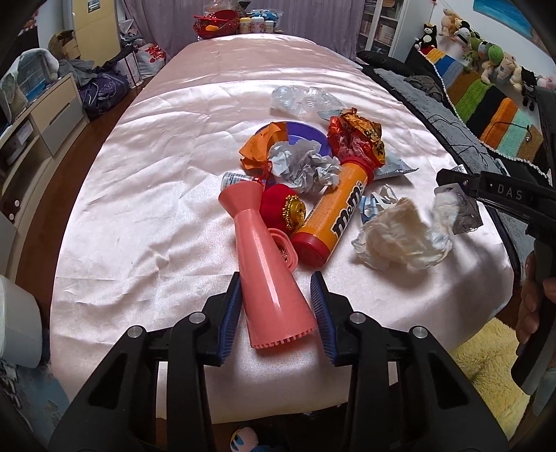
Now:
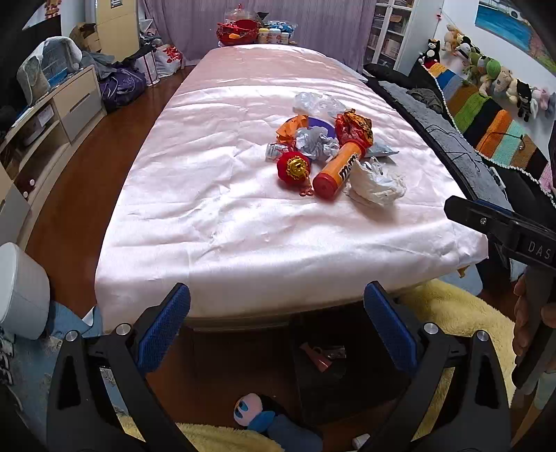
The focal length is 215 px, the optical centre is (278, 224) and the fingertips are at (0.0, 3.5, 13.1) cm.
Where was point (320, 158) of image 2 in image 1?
[311, 189]
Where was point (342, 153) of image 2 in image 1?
[340, 185]
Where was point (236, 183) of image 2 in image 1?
[178, 247]
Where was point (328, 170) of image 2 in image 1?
[314, 225]
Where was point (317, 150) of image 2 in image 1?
[305, 178]
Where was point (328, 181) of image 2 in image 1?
[314, 248]
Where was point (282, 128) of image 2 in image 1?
[248, 146]
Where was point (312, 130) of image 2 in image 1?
[297, 146]
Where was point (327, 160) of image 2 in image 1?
[322, 192]
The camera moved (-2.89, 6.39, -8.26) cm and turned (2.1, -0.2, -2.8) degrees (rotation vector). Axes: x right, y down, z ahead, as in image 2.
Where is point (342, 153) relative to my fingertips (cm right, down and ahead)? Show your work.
Match in image 1: (340, 185)
Lens distortion: too large to triangulate
Depth by eye ≈ 23.4 cm
Right of the camera ≈ 7.5 cm
Down from the camera ≈ -8.3 cm
From the fingertips = (right, down, depth) − fingertips = (7.5, -8.3, 23.4) − (0.0, 3.5, 13.1) = (7.5, -11.8, 10.3) cm
Would closing now pinch that exact spot? no
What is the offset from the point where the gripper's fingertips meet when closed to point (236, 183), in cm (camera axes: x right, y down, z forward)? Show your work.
Match in image 1: (178, 247)
Lens distortion: small
Corrected for the turn = (178, 247) rotated by (-2.1, 0.2, 2.8) degrees = (177, 250)
Shift in y = 250 − 183 = 67 px
Pixels from centre = 250 − 224 = 26 px
Depth = (focal length × move down − pixels from centre × move ahead) / shift = (215 × 6.39 − 26 × (-8.26)) / 67 = (1373.85 − (-214.76)) / 67 = 1588.61 / 67 = 23.7 cm
Right of the camera = (x − centre x) × depth / focal length = (236 − 278) × 23.7 / 215 = -4.6 cm
Down from the camera = (y − centre y) × depth / focal length = (183 − 224) × 23.7 / 215 = -4.5 cm
From the fingertips = (right, down, depth) − fingertips = (-4.6, -4.5, 23.7) − (0.0, 3.5, 13.1) = (-4.6, -8.0, 10.6) cm
Would closing now pinch that exact spot? no
